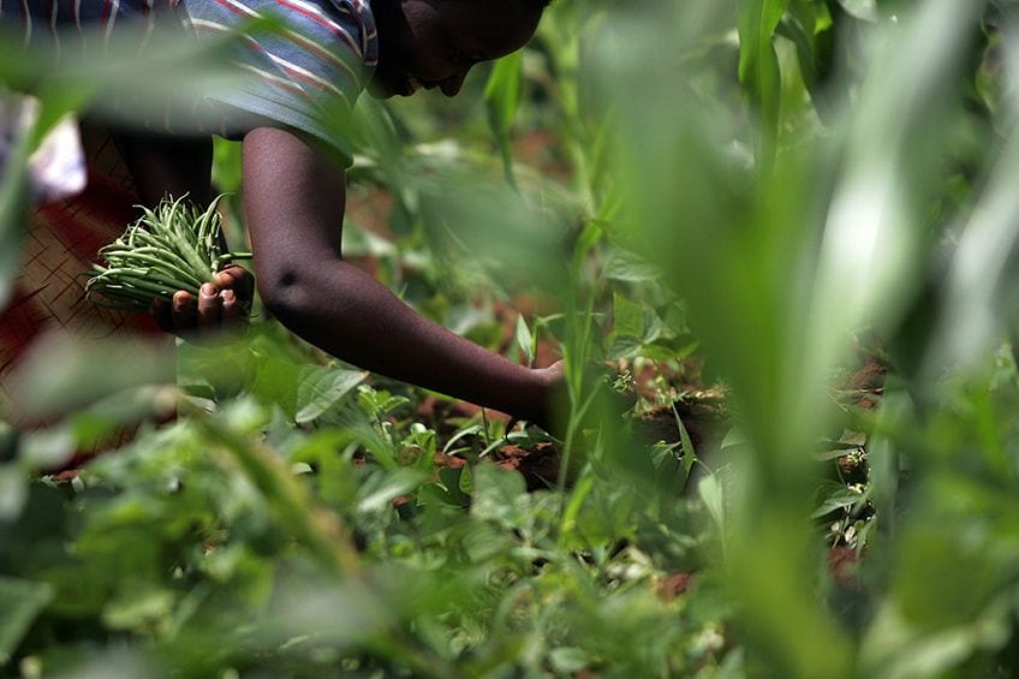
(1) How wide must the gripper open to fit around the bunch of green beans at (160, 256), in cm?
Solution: I'd put it at 8.9 cm.
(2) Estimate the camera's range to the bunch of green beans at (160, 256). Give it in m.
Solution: Approximately 1.828 m.
